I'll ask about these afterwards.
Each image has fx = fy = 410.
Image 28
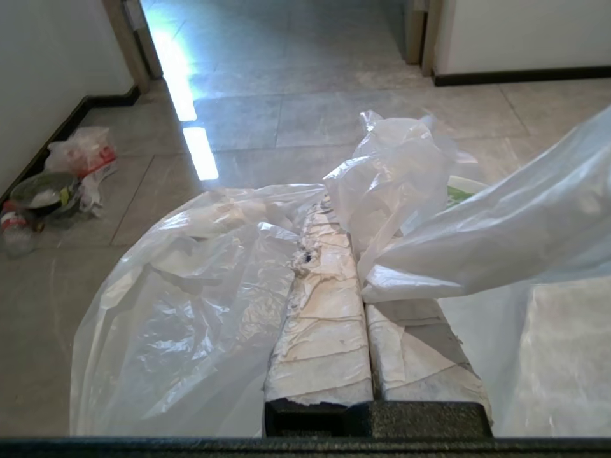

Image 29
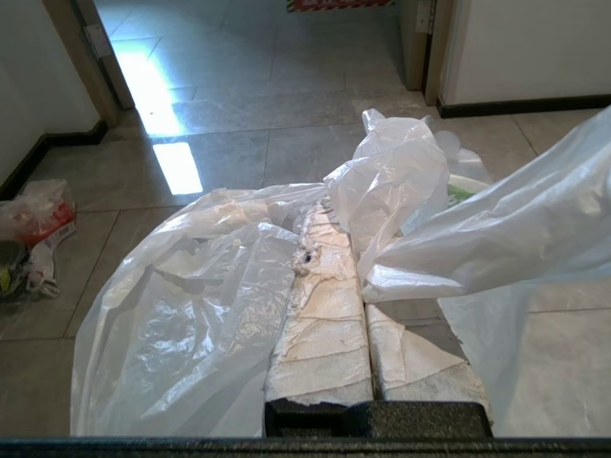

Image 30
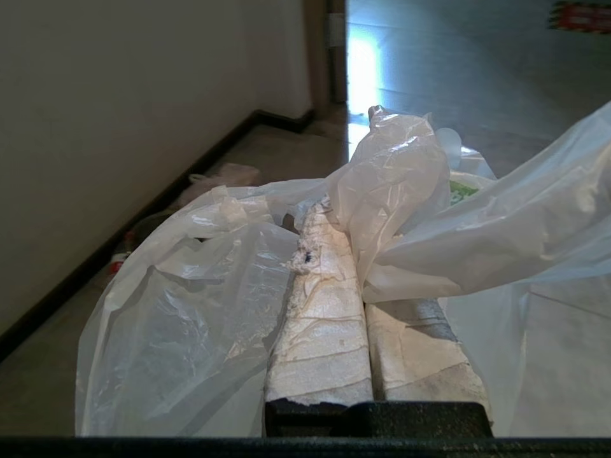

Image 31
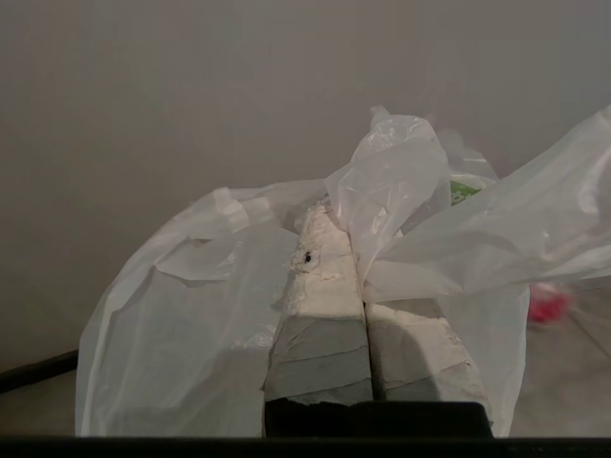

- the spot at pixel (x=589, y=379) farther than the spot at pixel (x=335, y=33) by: 0.22 m.
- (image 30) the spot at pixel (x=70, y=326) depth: 0.92 m.
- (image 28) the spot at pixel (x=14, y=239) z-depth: 1.08 m.
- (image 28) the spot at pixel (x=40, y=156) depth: 1.37 m.
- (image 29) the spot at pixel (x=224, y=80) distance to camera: 1.71 m.
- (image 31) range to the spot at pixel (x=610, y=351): 0.76 m.
